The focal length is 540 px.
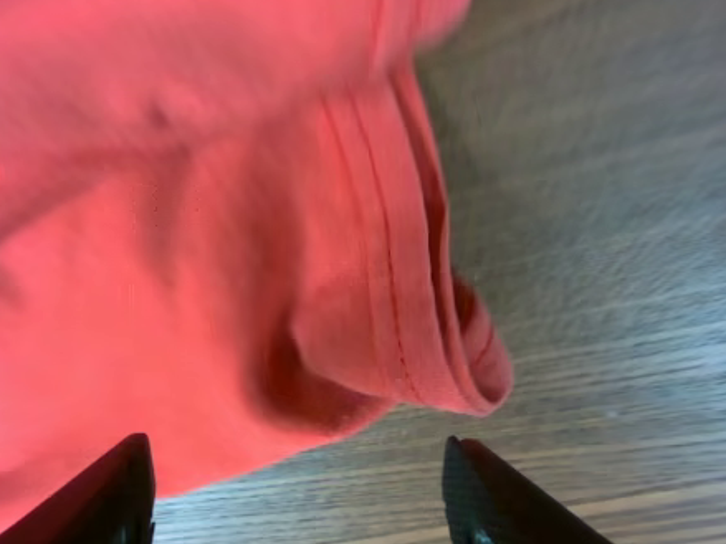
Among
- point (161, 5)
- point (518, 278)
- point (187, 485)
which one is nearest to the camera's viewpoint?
point (161, 5)

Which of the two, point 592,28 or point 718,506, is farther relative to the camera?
point 718,506

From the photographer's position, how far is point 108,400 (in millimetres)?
144

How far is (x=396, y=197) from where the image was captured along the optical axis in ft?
0.392

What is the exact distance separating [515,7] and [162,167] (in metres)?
0.083

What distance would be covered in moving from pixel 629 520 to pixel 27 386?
16.9 centimetres

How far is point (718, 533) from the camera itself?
15.0 cm

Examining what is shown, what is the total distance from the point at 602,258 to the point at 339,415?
0.241 feet

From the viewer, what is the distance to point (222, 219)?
0.408 ft

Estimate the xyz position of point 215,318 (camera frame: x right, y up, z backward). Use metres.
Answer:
(-0.037, -0.012, -0.132)

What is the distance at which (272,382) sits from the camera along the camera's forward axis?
0.137 metres

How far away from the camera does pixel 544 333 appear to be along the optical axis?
0.133 meters

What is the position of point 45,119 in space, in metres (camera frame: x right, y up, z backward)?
(-0.074, 0.035, -0.117)

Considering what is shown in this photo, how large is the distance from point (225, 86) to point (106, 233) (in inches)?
1.90

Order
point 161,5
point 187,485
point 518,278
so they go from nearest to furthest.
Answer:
point 161,5
point 518,278
point 187,485

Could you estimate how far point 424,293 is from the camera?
4.92 inches

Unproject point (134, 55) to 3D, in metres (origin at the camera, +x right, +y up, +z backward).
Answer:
(-0.049, 0.047, -0.111)

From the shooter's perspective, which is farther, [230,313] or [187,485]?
[187,485]

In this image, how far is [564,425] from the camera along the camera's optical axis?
141 mm

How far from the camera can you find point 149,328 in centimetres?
13.5

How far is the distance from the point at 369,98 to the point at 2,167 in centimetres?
9.0

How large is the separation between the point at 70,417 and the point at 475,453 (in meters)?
0.119
